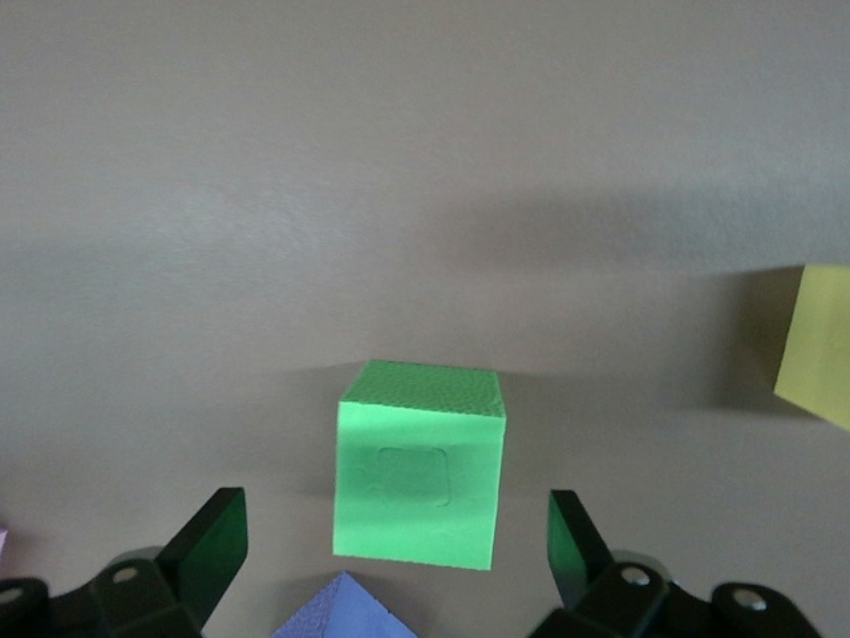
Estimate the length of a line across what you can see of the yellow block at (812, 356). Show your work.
Actual size: about 6.3 cm
Edges: (812, 266), (812, 412)
Apparent size = 412 - 266 = 146 px
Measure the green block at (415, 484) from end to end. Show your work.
Actual size: about 8.0 cm
Edges: (408, 559), (427, 366)
Apparent size = sqrt((427 - 408)^2 + (559 - 366)^2) = 194 px
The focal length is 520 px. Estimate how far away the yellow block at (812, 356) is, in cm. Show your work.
Distance from the camera = focal length * actual size / apparent size = 520 * 6.3 / 146 = 22.4 cm
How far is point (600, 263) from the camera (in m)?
0.230
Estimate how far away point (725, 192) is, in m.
0.222
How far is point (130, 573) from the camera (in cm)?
10.5
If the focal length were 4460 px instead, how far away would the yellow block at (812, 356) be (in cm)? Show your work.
Distance from the camera = focal length * actual size / apparent size = 4460 * 6.3 / 146 = 192.5 cm
